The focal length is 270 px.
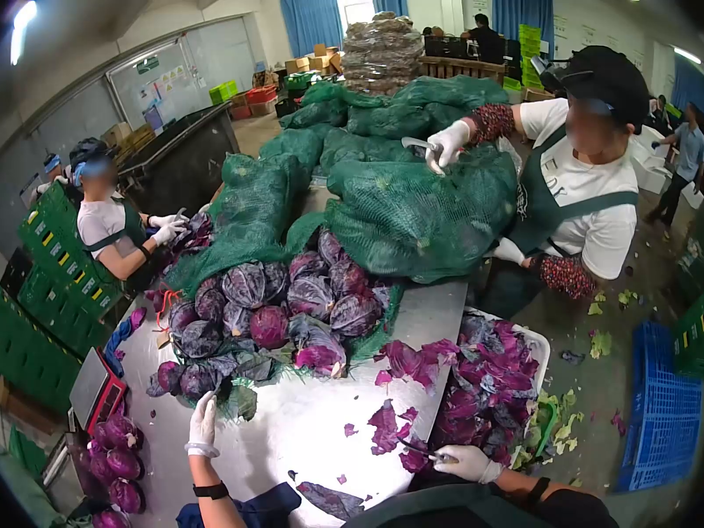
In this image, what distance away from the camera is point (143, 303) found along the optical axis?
2.954 feet

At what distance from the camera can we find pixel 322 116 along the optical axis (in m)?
1.419

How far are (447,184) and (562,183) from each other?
0.304 metres

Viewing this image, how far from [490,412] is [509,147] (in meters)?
1.468

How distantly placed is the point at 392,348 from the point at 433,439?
10.92 inches

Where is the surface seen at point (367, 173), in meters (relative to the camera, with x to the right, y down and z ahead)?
(0.037, -0.211, 0.609)

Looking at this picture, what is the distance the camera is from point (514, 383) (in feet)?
1.971

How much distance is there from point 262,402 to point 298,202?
78.5 cm

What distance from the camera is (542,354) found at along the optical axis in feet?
2.469

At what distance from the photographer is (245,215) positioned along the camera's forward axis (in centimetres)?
94.0

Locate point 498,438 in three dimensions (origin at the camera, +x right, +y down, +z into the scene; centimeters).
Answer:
(44.6, 53.9, 61.3)

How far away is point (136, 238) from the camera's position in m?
0.873

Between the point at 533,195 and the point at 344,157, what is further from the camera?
the point at 344,157

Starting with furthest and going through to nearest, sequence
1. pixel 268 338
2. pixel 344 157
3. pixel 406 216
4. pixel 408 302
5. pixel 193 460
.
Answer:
pixel 344 157 → pixel 408 302 → pixel 268 338 → pixel 406 216 → pixel 193 460

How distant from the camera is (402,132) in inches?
51.24

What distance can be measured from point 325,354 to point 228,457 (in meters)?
0.398

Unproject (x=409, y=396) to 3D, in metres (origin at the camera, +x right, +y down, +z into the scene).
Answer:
(0.136, 0.313, 0.574)

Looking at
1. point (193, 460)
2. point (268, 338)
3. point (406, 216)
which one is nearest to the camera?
point (193, 460)

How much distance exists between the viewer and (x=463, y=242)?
60.4cm

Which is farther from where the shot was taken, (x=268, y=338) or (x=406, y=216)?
(x=268, y=338)

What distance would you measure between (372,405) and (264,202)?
2.453 ft

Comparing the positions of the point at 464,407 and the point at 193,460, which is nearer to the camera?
the point at 193,460

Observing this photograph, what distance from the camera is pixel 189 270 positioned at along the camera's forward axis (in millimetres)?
856
